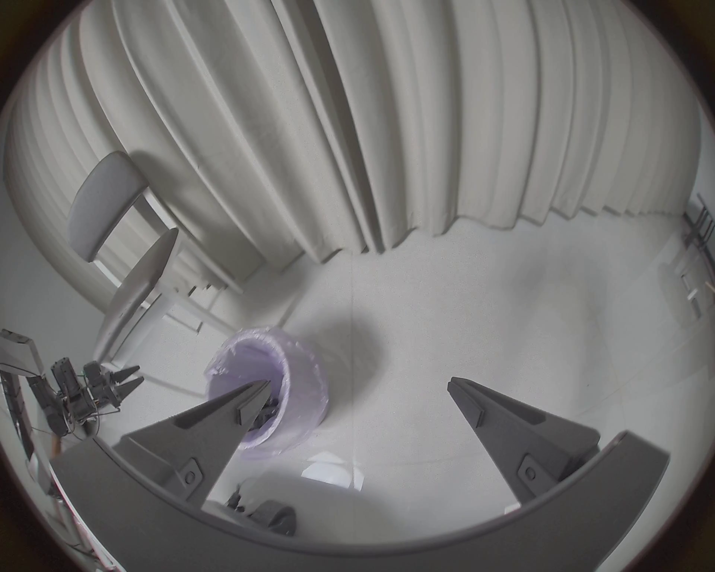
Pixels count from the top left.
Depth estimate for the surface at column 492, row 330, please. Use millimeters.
452 mm
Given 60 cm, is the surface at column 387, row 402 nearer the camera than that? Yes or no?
yes
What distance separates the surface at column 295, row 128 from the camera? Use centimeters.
40.7 cm
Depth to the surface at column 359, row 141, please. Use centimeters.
40.9 cm
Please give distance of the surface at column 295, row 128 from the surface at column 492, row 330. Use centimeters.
75.7 cm
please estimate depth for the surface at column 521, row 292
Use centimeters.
47.5 cm
